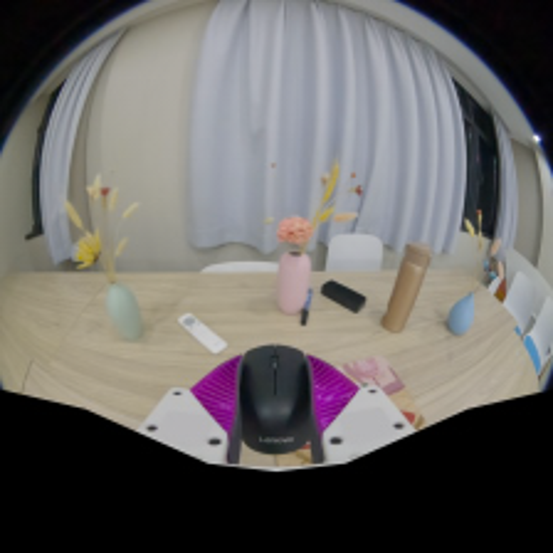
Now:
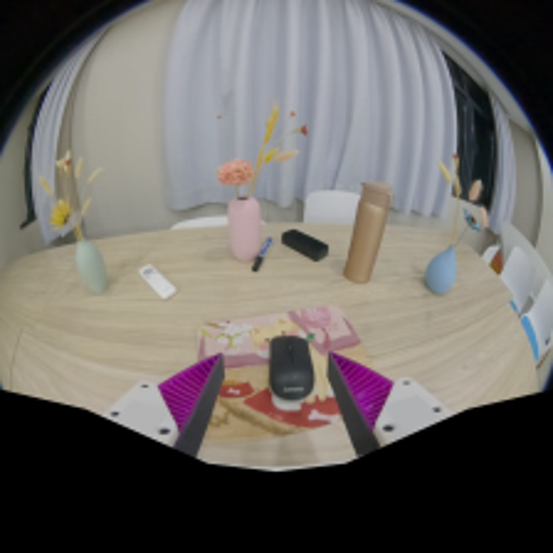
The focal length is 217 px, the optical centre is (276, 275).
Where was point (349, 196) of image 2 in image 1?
[371, 241]
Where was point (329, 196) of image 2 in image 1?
[350, 239]
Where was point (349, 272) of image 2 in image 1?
[386, 323]
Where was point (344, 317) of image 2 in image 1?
[389, 365]
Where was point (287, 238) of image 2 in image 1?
[326, 289]
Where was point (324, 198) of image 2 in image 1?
[346, 242]
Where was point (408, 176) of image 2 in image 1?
[422, 217]
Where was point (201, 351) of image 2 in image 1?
hidden
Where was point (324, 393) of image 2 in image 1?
hidden
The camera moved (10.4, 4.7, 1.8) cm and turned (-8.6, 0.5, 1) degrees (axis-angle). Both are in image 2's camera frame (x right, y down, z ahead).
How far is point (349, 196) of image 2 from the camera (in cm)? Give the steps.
In image 1: (371, 241)
Lens distortion: too large to triangulate
Depth by eye ≈ 103.5 cm
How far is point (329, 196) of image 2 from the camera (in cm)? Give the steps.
In image 1: (350, 239)
Lens distortion: too large to triangulate
Depth by eye ≈ 100.1 cm
